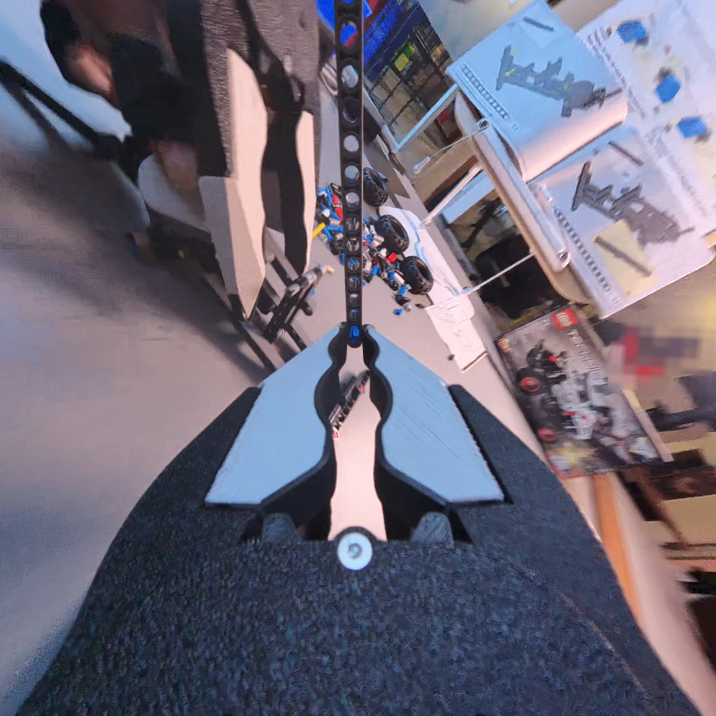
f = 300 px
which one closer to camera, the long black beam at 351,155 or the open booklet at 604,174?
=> Should be the long black beam.
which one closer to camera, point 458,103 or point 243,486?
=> Should be point 243,486.
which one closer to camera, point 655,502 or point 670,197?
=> Should be point 670,197.
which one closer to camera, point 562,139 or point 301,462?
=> Should be point 301,462.
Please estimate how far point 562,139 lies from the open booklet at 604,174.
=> I'd say 0.066m.
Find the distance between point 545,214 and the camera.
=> Somewhere near 0.372m.
